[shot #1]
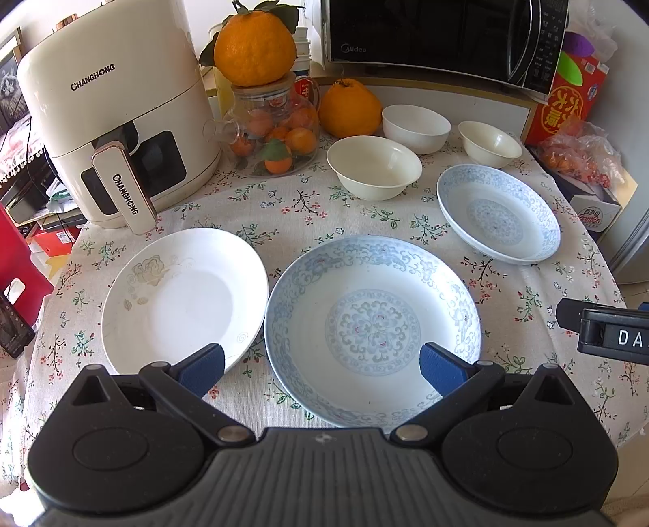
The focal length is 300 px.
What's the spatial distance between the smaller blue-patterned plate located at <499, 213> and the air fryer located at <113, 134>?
Estimated: 46.1 cm.

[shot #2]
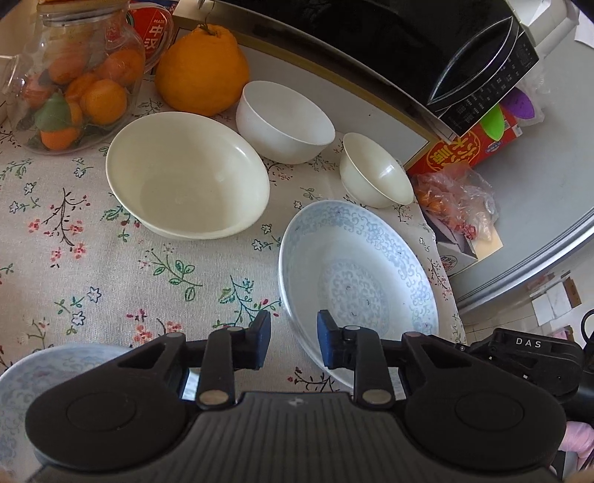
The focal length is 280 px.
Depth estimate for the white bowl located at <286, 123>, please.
Roughly 29.8 cm from the viewpoint.

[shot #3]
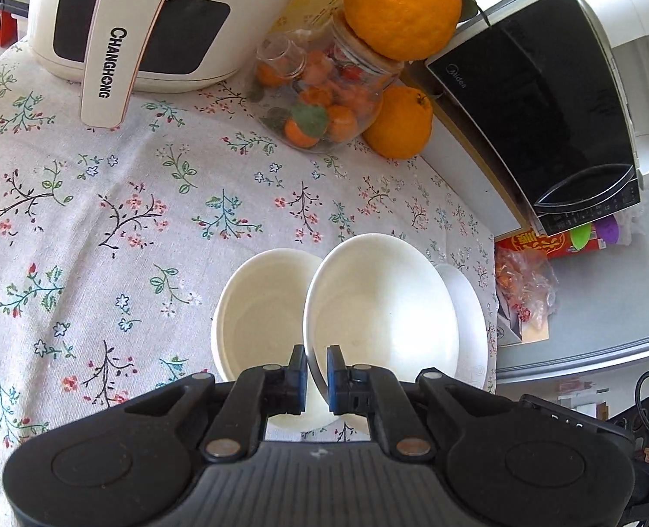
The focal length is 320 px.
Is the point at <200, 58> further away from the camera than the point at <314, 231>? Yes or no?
No.

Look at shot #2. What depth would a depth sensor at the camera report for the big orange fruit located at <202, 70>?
20.3 cm from the camera.

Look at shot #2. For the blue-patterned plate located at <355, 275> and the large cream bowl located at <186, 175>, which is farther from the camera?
The blue-patterned plate, it's more distant.

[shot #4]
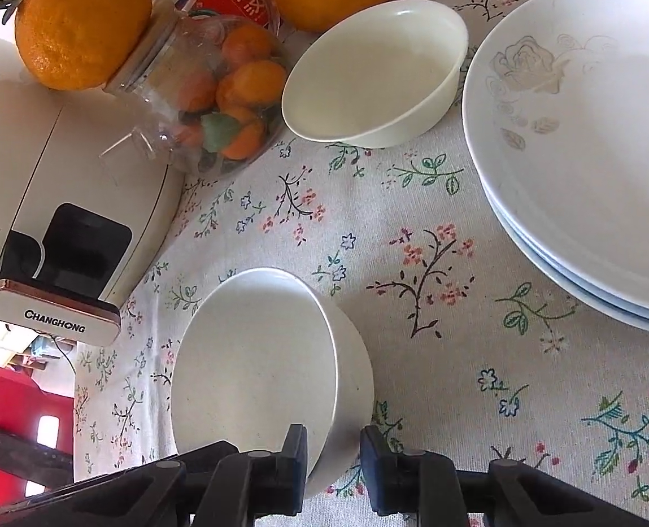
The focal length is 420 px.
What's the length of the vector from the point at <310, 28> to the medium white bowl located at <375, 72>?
~9.5 cm

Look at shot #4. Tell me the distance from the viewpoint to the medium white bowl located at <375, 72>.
About 25.6 cm from the camera.

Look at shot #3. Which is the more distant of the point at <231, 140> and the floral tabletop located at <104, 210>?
My answer is the point at <231, 140>.

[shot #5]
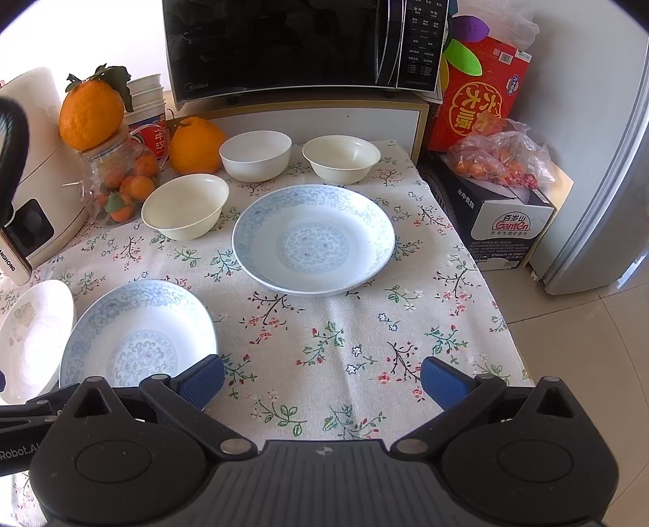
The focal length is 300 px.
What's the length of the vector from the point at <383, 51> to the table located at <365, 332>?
Looks like 43.5 cm.

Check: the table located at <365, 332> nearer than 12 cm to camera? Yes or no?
No.

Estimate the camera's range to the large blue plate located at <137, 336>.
25.4 cm.

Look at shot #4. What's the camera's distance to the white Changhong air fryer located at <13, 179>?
About 25.3 cm.

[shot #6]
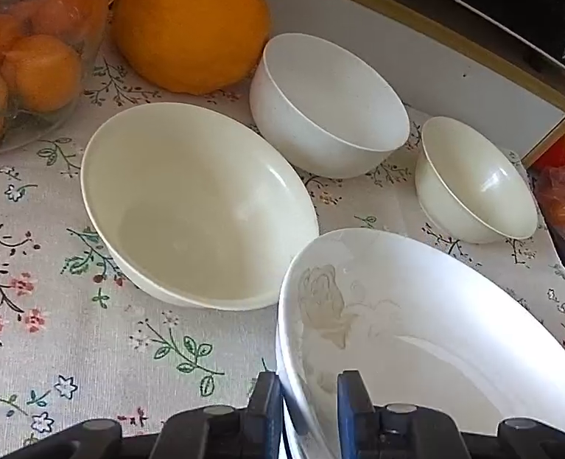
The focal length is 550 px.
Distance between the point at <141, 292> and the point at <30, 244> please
Just about 5.6 cm.

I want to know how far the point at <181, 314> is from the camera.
About 24.9 cm.

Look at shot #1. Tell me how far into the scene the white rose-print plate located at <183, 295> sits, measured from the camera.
Close to 27.8 cm.

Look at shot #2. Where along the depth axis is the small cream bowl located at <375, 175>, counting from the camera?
It's 34.7 cm away.

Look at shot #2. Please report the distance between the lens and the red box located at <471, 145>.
Roughly 57.0 cm.

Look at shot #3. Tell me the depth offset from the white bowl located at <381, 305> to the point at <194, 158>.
The gap is 4.1 cm.

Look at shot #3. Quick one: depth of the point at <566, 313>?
About 75.8 cm.

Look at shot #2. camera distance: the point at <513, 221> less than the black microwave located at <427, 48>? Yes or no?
No.

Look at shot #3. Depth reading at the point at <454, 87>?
It's roughly 35.4 cm from the lens.

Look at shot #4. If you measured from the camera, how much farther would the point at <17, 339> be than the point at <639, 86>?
About 90.0 cm.

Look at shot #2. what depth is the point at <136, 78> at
Somewhere near 17.3 cm.

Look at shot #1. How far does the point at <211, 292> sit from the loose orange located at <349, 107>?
About 31.7 cm.

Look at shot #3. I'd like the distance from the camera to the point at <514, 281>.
Maybe 73.3 cm.

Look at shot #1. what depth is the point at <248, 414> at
The point at <248, 414> sits about 21.4 cm away.

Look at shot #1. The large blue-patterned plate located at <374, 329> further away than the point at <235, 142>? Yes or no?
No.

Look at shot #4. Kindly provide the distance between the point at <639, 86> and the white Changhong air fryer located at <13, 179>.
I'd say 39.4 cm.

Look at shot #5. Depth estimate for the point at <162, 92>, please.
Around 37.2 cm.

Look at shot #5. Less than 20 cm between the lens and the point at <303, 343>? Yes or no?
No.

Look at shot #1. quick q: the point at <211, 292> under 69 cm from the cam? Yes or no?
Yes.

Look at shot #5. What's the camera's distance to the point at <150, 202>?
33.1 cm from the camera.

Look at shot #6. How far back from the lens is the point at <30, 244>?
Maybe 23.0 cm.

